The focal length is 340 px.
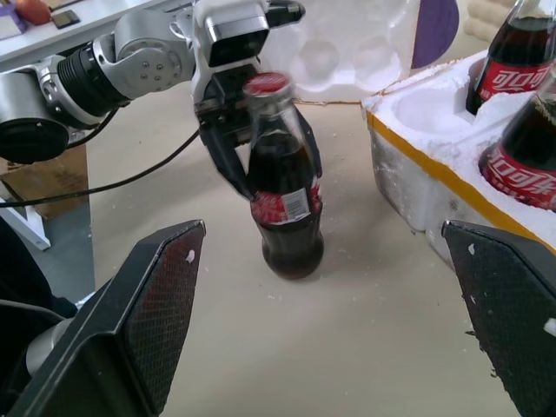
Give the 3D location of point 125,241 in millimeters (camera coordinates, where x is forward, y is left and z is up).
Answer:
(380, 165, -37)

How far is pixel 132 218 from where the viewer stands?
40.1cm

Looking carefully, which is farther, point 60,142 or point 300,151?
point 60,142

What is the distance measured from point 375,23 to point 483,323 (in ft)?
1.320

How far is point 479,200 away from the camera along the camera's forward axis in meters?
0.216

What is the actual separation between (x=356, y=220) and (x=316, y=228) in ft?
0.257

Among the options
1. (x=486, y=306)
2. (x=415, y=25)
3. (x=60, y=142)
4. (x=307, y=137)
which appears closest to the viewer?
(x=486, y=306)

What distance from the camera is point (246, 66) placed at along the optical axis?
0.244m

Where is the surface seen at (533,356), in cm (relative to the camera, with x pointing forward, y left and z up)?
(6.5, -5.0, -2.8)

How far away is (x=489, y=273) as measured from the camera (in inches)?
3.11

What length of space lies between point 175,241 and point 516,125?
0.707ft

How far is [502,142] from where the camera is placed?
0.214 m

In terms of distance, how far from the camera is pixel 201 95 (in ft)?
0.844

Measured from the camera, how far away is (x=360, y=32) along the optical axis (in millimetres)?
405

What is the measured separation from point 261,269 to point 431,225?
0.156m

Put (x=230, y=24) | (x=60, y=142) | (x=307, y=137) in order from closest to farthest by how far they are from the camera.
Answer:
(x=230, y=24), (x=307, y=137), (x=60, y=142)

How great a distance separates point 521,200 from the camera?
21.5 cm

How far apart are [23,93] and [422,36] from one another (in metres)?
0.440

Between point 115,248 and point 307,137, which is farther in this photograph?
point 115,248

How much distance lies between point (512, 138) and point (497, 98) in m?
0.093

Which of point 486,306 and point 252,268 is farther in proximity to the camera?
point 252,268

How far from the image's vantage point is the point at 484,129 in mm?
265

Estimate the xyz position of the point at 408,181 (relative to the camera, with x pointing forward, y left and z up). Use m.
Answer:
(0.281, -0.111, 0.022)
